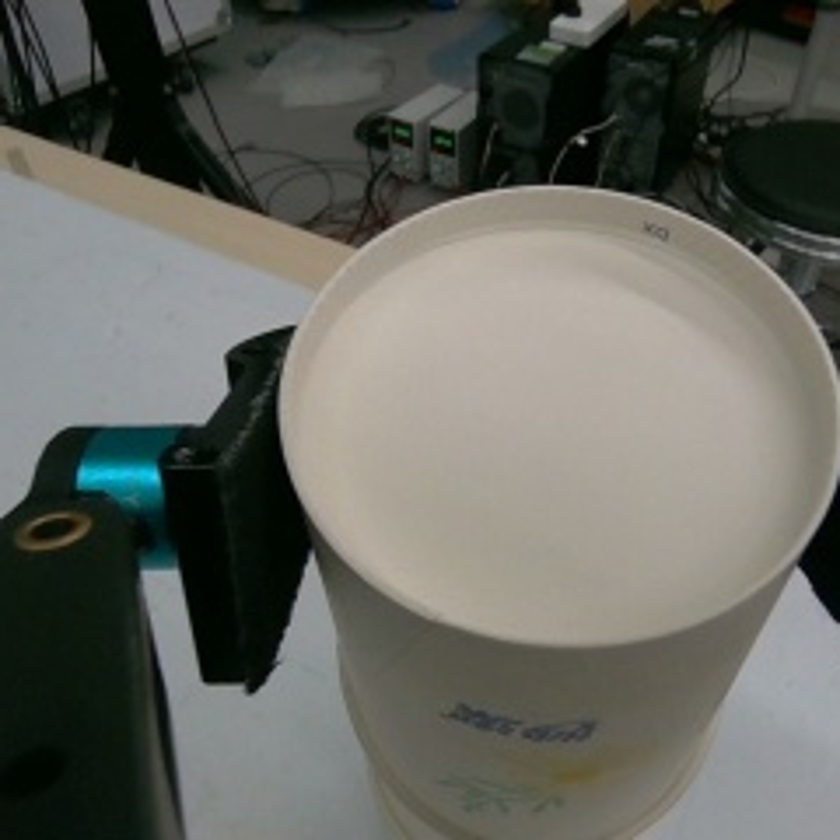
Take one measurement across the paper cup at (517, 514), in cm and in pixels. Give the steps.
Physical size: about 5.3 cm
Opposite edges: (309, 514), (820, 514)
Apparent size = 820 - 309 = 511 px
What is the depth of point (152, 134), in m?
1.40
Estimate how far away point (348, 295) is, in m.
0.10
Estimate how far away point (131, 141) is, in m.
1.40
